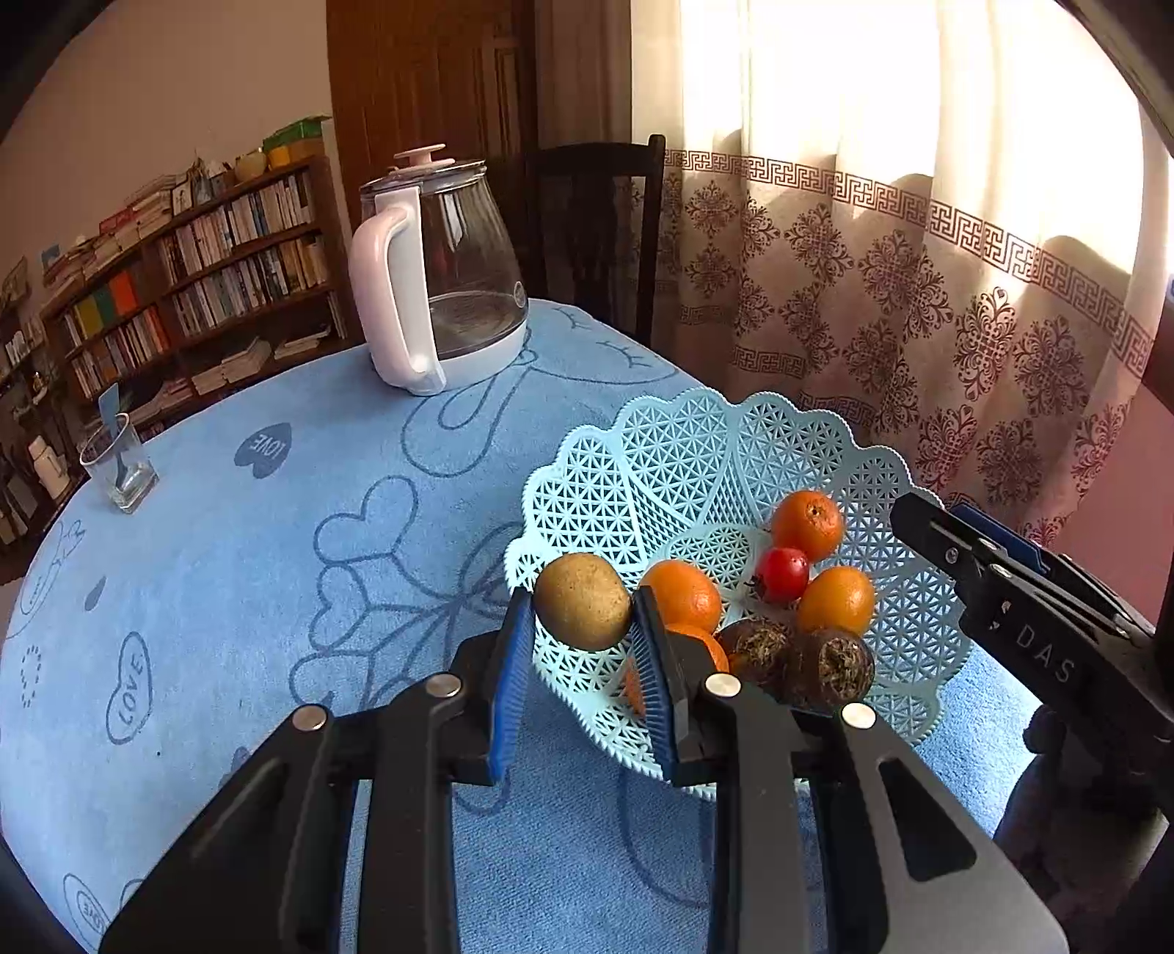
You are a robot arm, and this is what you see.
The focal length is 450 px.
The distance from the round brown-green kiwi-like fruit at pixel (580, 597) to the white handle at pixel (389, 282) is 0.25 meters.
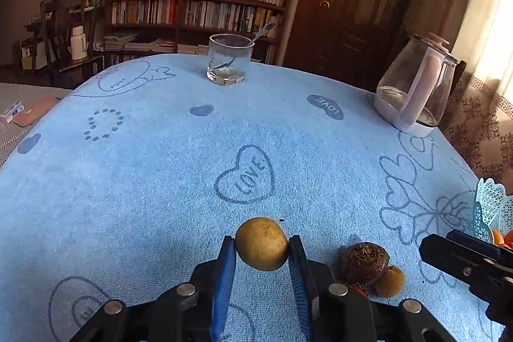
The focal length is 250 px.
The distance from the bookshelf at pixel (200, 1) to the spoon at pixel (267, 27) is 1.70 meters.
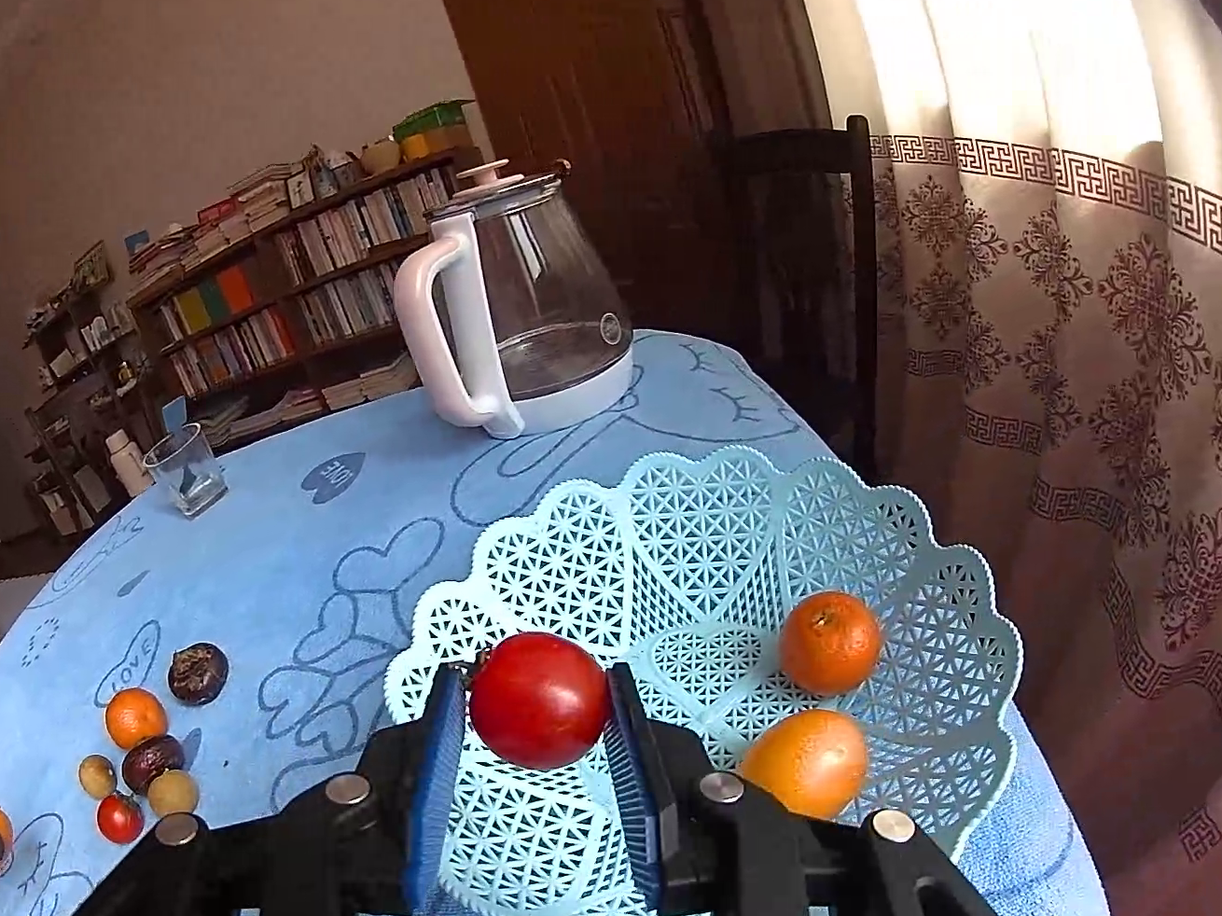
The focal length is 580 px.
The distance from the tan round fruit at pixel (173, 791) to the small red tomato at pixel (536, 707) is 0.23 meters.
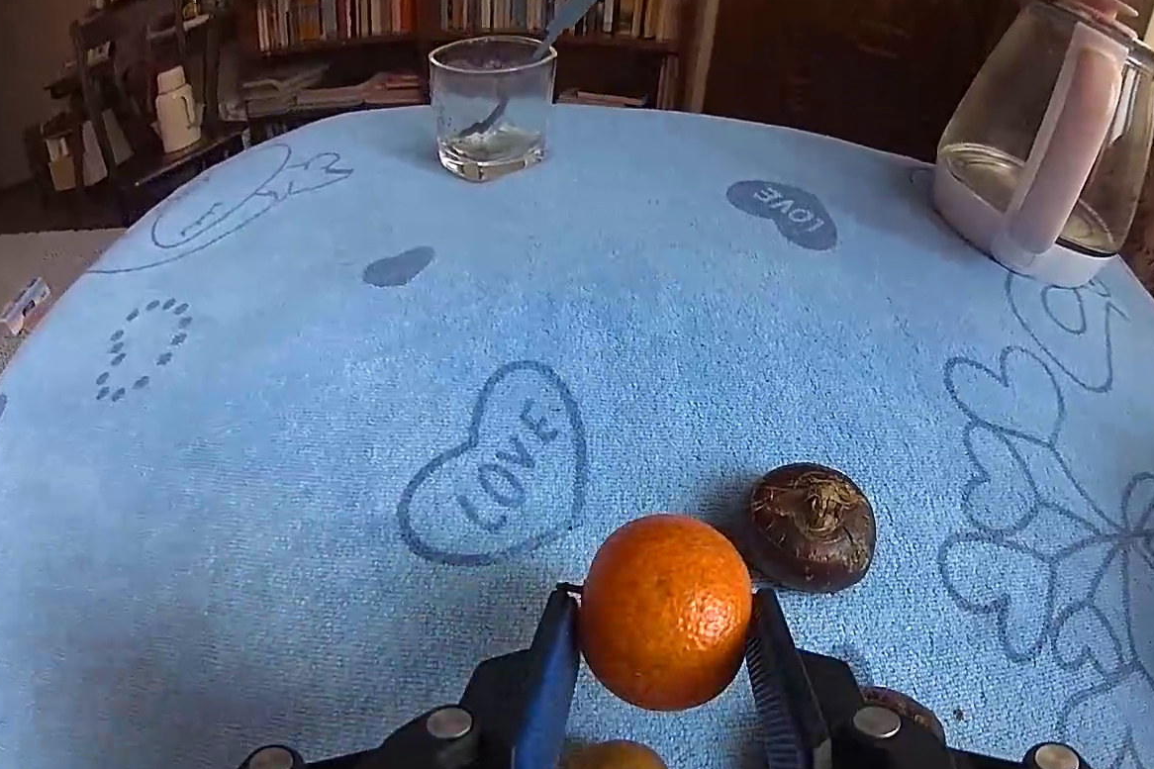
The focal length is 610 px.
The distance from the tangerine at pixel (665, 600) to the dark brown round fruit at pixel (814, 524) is 0.08 meters.
